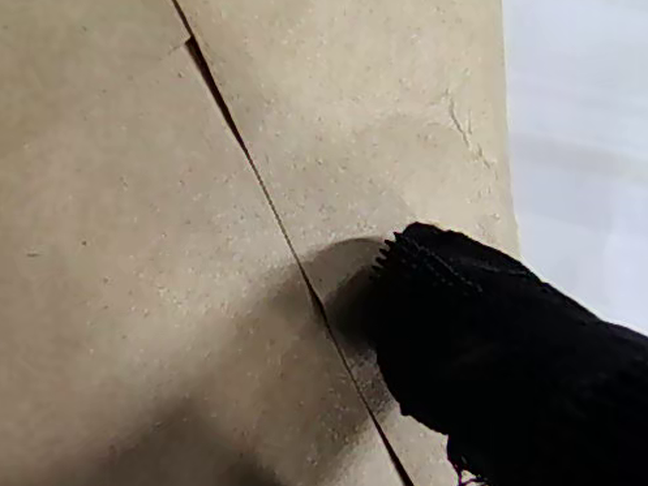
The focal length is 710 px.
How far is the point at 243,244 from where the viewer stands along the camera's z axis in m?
0.098

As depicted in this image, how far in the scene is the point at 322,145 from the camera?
113 mm

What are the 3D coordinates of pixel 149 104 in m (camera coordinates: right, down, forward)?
(-0.022, -0.017, 0.091)

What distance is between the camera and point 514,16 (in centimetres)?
54.8

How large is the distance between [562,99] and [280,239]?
499mm

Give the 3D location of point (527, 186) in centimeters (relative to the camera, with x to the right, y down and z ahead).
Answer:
(15.2, -4.1, 56.0)

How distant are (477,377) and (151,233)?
4.3cm

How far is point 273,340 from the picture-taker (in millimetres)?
100

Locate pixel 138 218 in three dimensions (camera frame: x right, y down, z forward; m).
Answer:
(-0.023, -0.003, 0.087)

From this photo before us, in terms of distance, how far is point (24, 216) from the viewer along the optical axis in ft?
0.250

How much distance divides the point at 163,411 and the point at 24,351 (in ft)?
0.064

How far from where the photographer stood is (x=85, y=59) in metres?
0.084

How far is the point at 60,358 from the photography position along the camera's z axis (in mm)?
78

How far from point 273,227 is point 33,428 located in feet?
0.143

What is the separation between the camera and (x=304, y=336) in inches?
4.06

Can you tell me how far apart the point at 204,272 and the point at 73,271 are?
1.9cm

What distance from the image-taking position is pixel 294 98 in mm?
110
